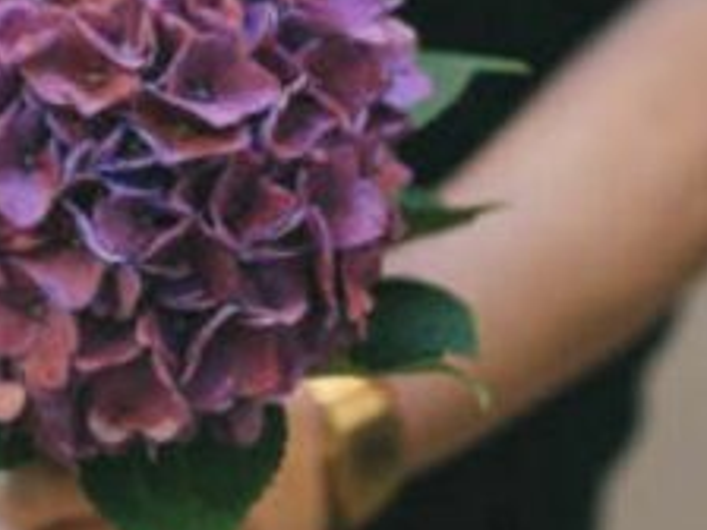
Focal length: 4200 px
### What's the distance from my viewpoint to the gold bracelet at x=361, y=449?
1.37 m.

